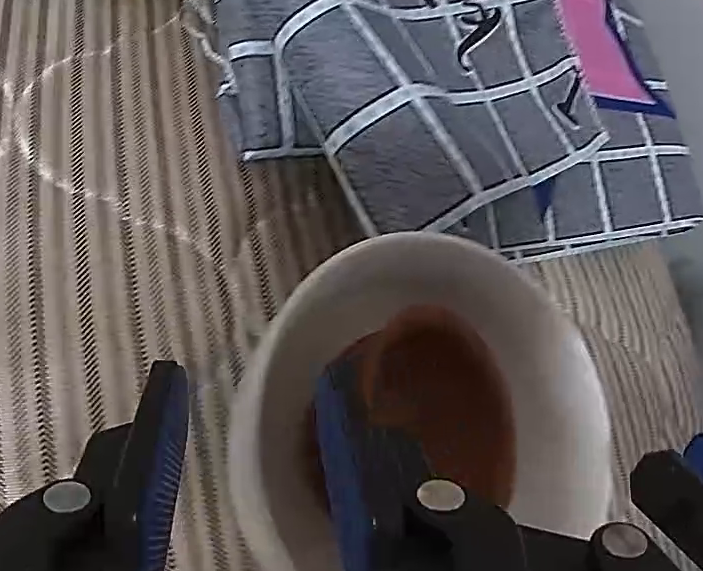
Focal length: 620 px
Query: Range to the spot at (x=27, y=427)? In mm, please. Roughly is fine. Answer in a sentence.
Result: The z-distance from the camera to the spot at (x=27, y=427) is 160 mm.
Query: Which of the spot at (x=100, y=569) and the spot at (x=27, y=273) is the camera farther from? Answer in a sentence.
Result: Looking at the spot at (x=100, y=569) and the spot at (x=27, y=273), the one further back is the spot at (x=27, y=273).
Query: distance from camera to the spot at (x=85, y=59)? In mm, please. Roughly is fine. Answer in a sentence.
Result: Looking through the camera, the spot at (x=85, y=59) is about 215 mm away.
